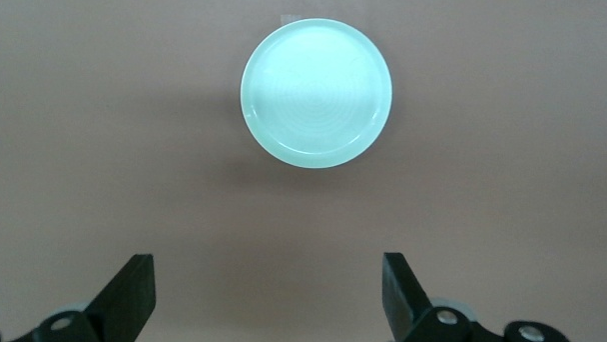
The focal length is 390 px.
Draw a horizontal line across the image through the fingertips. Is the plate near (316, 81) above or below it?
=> above
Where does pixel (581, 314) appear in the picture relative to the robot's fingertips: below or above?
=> below
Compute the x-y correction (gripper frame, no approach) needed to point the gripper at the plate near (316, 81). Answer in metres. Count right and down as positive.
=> 0.040, -0.076
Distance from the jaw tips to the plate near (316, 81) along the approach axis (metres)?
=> 0.326
